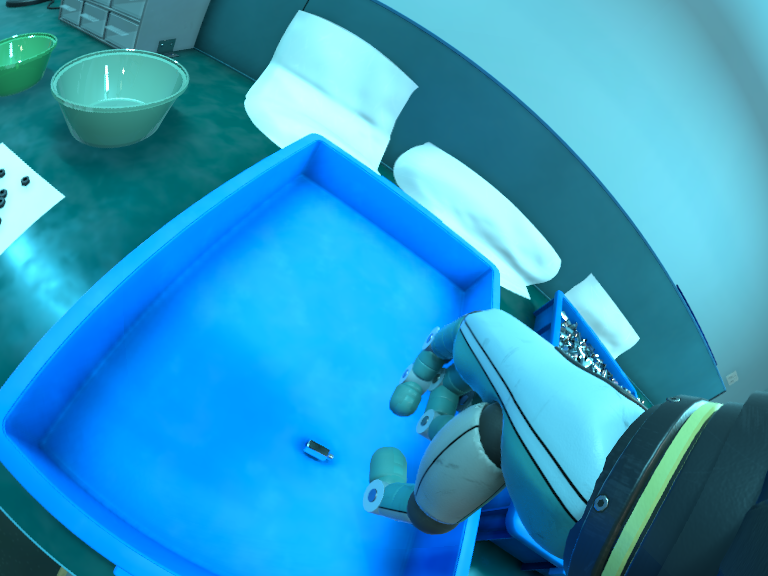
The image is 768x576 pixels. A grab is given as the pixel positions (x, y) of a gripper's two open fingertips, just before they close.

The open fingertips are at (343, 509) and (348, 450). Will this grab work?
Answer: No

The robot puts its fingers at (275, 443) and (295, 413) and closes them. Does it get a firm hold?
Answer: No

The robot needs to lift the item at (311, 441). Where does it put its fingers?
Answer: [[305, 471], [327, 435]]

